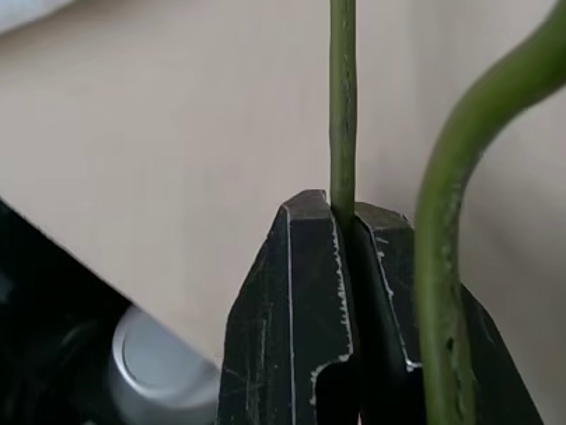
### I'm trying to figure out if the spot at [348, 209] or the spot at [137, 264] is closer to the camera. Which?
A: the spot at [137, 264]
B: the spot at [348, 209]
B: the spot at [348, 209]

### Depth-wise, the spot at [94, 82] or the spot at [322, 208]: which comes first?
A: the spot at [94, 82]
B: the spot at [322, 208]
B: the spot at [322, 208]

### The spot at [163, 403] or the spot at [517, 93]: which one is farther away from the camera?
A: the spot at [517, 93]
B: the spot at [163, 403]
B: the spot at [163, 403]

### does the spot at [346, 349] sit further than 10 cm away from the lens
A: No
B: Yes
A: No

